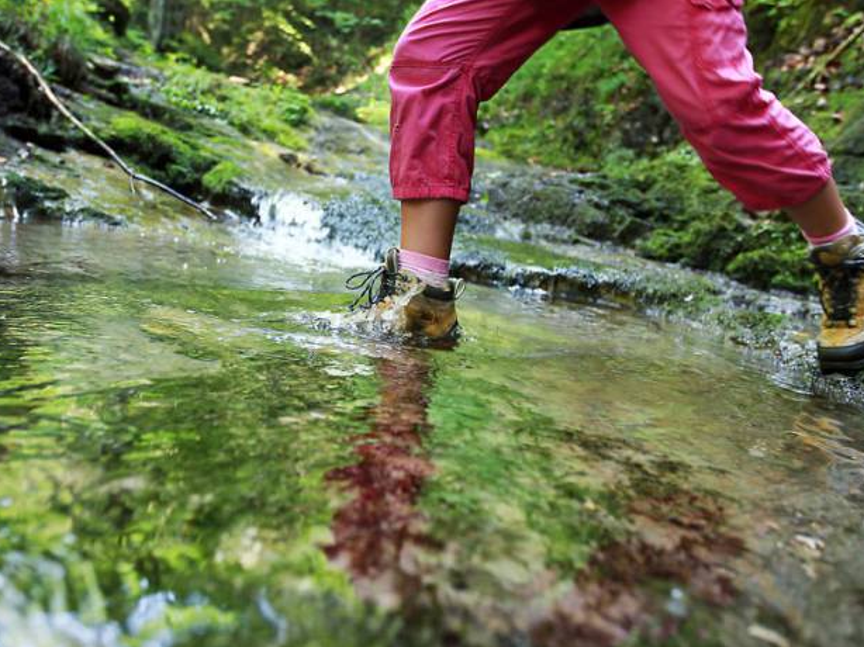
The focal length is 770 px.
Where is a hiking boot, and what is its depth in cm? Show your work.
Position in the image: (856, 301)
Opposite edges: (854, 370), (859, 222)
Span in the image = √((859 − 854)² + (370 − 222)²) = 148 px
Real span ≈ 20.9 cm
Depth = focal length × real span ÷ span in the image = 770 × 20.9 ÷ 148 = 108.7 cm
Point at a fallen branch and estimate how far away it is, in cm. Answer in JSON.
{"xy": [71, 117], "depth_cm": 188.3}
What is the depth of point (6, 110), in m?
2.348
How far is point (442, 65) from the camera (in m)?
1.010
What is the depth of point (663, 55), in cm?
95.9
